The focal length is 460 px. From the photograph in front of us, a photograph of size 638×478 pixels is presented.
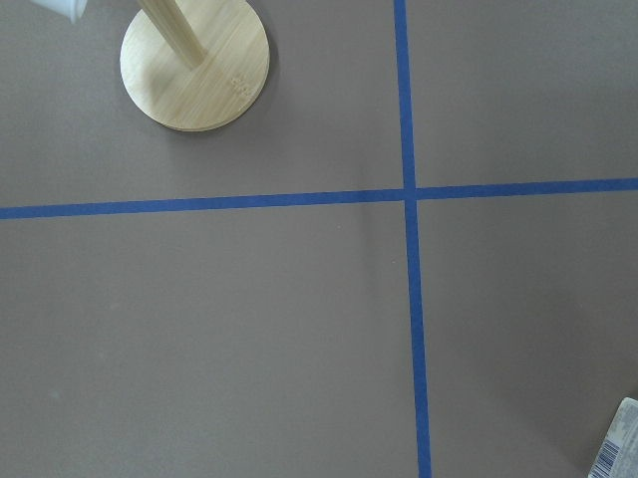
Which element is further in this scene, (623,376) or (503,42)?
(503,42)

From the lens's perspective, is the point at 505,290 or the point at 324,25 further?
the point at 324,25

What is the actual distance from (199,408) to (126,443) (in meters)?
0.067

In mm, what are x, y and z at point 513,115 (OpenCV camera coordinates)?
(159, -104, 378)

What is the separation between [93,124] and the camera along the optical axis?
39.8cm

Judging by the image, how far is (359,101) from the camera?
0.386m

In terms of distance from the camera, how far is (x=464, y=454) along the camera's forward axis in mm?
362

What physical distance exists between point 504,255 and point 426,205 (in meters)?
0.074

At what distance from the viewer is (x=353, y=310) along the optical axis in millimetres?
374

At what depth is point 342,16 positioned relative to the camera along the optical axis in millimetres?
392

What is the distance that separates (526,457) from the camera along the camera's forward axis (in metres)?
0.359

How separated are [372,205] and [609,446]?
0.845 feet

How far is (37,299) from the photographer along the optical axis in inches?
15.36

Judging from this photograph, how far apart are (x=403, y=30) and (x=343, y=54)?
0.054 m

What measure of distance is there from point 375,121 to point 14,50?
1.066 feet

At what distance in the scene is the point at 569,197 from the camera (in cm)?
37.1

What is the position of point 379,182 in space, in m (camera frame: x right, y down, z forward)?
(0.049, -0.048, 0.380)

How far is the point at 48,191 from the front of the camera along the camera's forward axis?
396 mm

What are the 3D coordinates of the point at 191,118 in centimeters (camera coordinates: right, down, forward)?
(-10.5, -10.2, 38.1)

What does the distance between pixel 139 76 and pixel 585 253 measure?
391 millimetres
